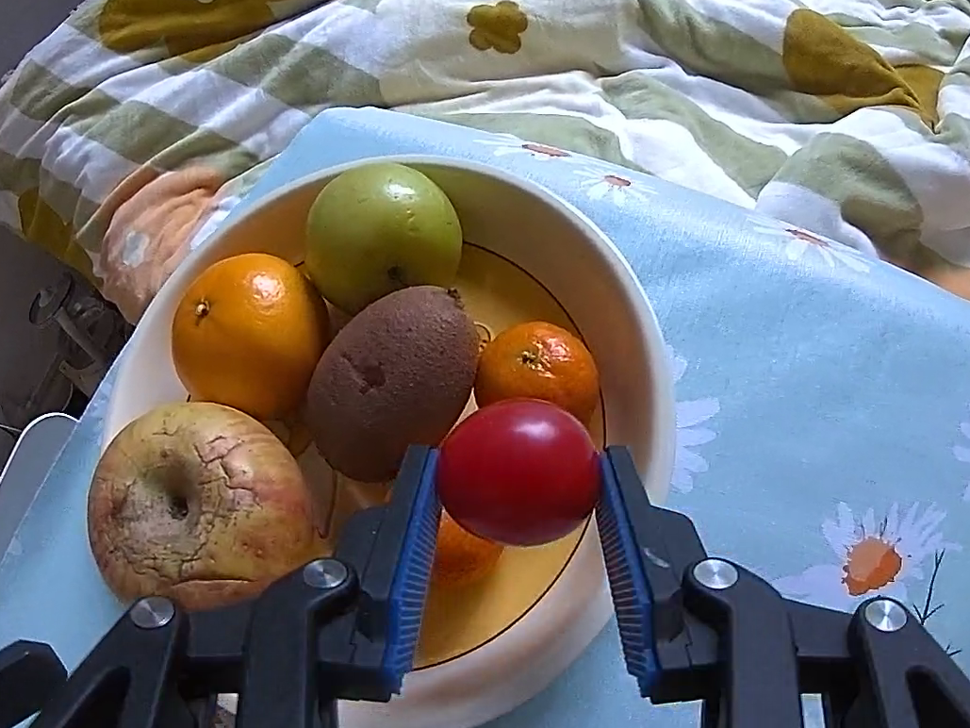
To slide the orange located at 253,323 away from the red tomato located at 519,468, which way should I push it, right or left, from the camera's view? left
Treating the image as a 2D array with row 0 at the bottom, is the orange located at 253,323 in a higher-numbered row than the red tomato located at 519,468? yes
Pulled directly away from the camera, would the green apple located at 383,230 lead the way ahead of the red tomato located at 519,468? yes
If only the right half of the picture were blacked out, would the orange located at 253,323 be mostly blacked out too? no
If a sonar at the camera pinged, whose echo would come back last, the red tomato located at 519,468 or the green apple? the green apple
